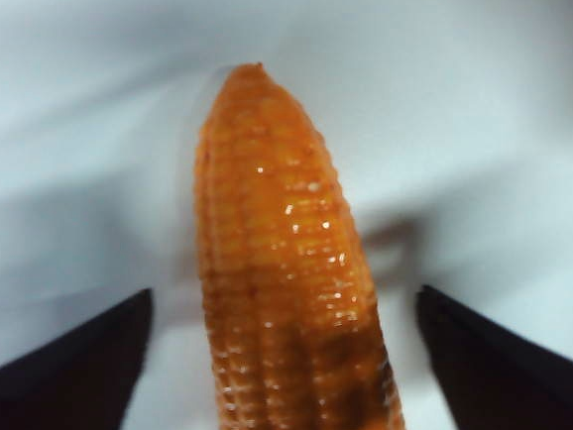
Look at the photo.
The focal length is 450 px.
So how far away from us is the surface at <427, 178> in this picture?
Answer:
Roughly 14.7 cm.
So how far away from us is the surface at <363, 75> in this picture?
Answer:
Roughly 14.4 cm.
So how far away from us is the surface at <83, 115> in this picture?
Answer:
Roughly 14.4 cm.
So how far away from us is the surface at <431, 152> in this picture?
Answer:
Roughly 14.7 cm.
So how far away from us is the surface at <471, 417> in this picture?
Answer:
Roughly 10.4 cm.
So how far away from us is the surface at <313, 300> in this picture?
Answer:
Roughly 10.1 cm.
